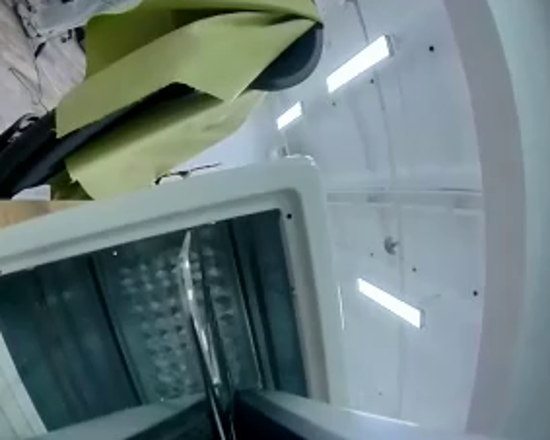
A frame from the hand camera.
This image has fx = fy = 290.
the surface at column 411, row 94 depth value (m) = 3.033
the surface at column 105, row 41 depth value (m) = 0.284
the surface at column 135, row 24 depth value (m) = 0.282
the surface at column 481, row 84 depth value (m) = 1.123
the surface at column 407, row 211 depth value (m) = 3.503
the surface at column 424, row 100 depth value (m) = 2.900
